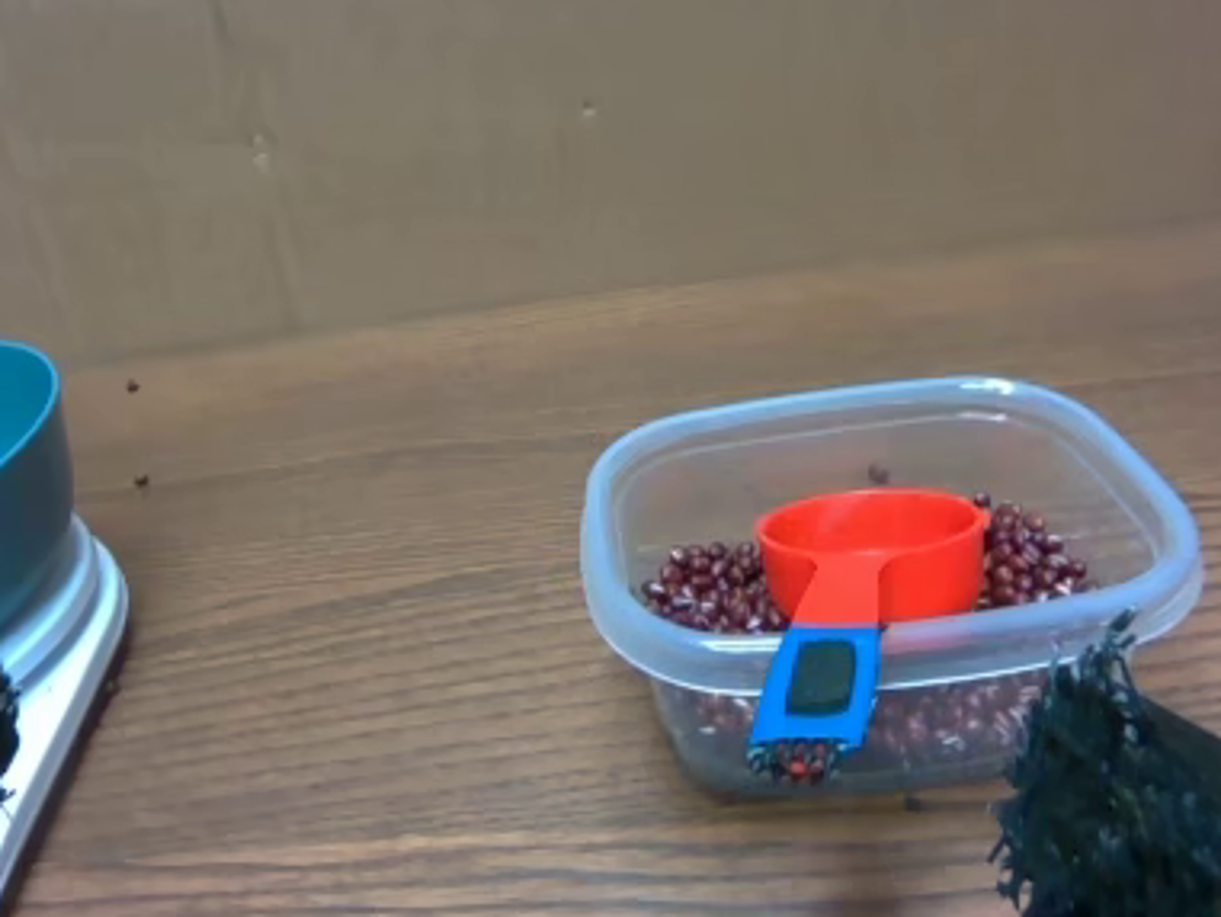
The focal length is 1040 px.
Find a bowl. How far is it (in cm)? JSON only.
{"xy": [972, 434], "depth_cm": 33.7}
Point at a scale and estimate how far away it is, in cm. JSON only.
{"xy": [62, 639], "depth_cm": 36.0}
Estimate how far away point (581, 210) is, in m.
0.608
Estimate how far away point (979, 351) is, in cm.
50.0
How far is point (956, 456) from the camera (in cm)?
34.1
